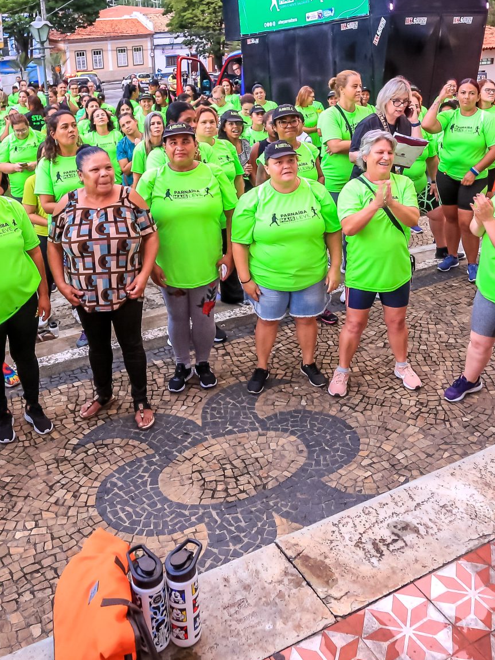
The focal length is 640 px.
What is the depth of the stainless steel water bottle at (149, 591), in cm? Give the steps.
Edges: (145, 545), (157, 650)
True span ≈ 37.6 cm
Span in the image = √((157 − 145)² + (650 − 545)²) = 106 px
Distance = focal length × true span / span in the image = 640 × 37.6 / 106 = 227.0 cm
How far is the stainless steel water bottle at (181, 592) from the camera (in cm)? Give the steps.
Edges: (183, 540), (183, 647)
True span ≈ 38.3 cm
Span in the image = 647 − 540 = 107 px
Distance = focal length × true span / span in the image = 640 × 38.3 / 107 = 229.1 cm
